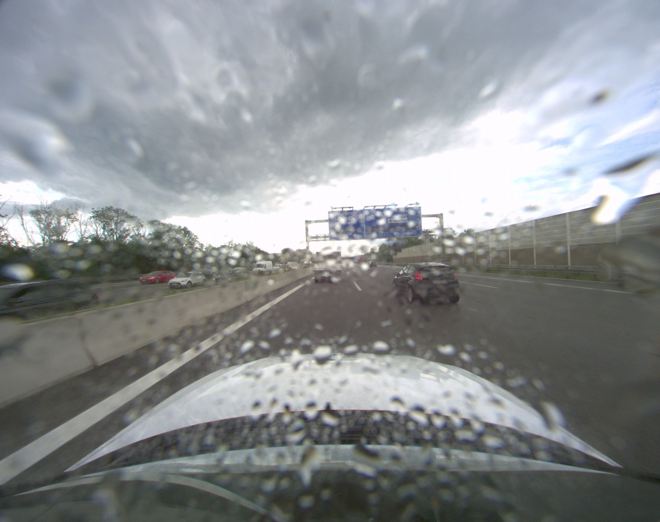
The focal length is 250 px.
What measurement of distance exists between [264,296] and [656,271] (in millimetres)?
22618

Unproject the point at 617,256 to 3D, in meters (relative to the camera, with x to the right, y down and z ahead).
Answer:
(21.84, -0.22, 19.10)

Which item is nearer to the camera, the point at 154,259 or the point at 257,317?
the point at 257,317

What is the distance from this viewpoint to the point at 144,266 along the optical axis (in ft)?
221

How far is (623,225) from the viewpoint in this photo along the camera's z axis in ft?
61.3

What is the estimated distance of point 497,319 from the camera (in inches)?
248

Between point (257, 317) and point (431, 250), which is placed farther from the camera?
point (431, 250)

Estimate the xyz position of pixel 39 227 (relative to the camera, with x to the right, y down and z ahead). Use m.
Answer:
(-69.64, -7.49, 58.18)

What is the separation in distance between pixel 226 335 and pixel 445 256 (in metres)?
47.3

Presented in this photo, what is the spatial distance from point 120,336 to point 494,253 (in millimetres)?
39719

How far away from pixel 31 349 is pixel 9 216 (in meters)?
75.6

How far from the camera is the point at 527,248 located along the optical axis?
28.3 m

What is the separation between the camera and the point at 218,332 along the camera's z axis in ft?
18.0

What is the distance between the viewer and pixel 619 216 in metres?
18.8

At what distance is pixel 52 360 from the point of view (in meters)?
3.26

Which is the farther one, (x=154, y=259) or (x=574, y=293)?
(x=154, y=259)

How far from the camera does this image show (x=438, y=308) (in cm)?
695

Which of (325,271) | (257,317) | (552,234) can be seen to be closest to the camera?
(257,317)

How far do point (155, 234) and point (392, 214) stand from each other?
75.6 meters

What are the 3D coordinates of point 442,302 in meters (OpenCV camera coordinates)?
(3.05, 1.21, 6.97)

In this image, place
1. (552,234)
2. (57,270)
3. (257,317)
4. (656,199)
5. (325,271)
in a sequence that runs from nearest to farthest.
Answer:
(257,317) < (325,271) < (656,199) < (552,234) < (57,270)

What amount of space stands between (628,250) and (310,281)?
23893mm

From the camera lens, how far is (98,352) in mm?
3827
